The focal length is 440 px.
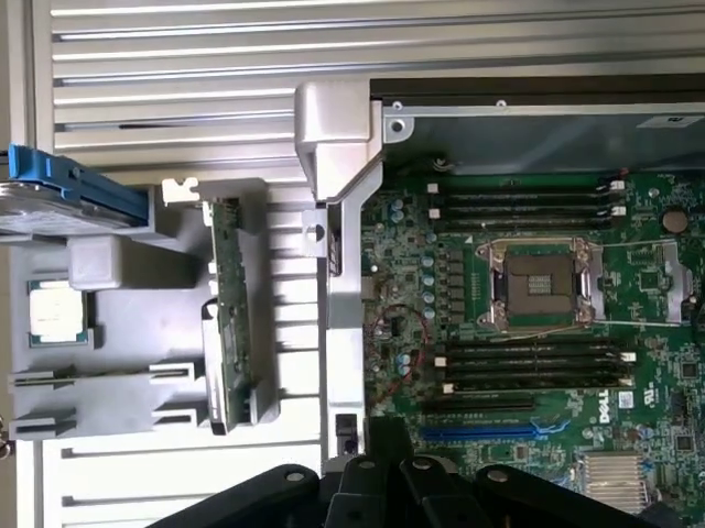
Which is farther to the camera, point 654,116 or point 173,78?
point 173,78

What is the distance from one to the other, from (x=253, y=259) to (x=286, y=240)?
32 mm

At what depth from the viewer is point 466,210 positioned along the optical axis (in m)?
0.352

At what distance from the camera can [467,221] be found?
353 mm

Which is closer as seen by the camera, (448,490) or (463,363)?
(448,490)

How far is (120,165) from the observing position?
376 mm

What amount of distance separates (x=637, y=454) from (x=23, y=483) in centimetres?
50.5

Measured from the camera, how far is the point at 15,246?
1.184ft

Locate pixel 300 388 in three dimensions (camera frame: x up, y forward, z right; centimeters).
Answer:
(-10.2, 36.7, -4.4)

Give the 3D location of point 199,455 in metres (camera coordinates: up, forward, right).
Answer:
(-0.158, 0.363, -0.128)

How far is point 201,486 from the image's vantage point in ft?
1.189

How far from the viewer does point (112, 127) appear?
378 millimetres

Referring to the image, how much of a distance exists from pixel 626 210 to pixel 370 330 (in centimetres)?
23.3

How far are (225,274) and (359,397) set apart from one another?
140mm

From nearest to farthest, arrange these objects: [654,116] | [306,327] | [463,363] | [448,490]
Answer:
[448,490], [654,116], [463,363], [306,327]

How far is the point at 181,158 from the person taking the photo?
0.376 metres

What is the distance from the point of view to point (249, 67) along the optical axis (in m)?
0.380

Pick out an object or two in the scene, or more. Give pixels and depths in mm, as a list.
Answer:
- gpu [227,319]: 293 mm
- blue bracket [65,197]: 239 mm
- grey holder [109,406]: 357 mm
- CPU chip [58,310]: 347 mm
